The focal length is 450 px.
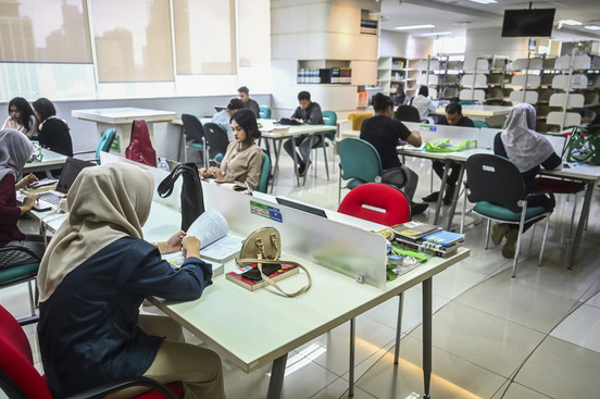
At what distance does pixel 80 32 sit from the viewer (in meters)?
6.36

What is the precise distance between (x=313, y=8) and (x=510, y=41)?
24.1ft

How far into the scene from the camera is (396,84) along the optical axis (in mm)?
14148

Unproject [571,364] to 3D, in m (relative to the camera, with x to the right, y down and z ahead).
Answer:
(1.43, 0.87, 2.42)

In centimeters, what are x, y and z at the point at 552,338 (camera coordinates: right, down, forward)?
(146, 81, 266)

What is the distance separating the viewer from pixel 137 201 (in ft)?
4.91

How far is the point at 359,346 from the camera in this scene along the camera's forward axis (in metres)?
2.55

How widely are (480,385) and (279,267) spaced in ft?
4.09

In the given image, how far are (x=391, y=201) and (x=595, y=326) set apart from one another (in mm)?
1608

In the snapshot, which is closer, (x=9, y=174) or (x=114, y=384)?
(x=114, y=384)

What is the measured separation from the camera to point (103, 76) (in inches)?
265

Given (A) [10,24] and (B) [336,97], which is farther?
(B) [336,97]

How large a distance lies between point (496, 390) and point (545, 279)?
5.03 ft

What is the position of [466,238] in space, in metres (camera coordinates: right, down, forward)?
(1.54, 0.36, 4.21)

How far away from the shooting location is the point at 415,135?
450cm

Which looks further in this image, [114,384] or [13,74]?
[13,74]

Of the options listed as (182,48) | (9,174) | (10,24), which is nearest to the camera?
(9,174)

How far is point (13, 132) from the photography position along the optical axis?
2.69 metres

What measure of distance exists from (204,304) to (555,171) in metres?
3.21

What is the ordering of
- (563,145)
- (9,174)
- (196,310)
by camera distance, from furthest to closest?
(563,145)
(9,174)
(196,310)

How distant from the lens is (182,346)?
5.09 ft

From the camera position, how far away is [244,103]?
260 inches

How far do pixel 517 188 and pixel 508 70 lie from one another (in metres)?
8.90
